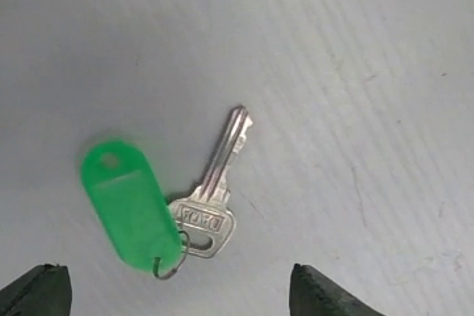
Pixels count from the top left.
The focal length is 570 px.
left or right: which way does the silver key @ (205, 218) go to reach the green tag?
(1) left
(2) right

(1)

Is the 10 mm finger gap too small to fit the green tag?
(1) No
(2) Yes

(2)

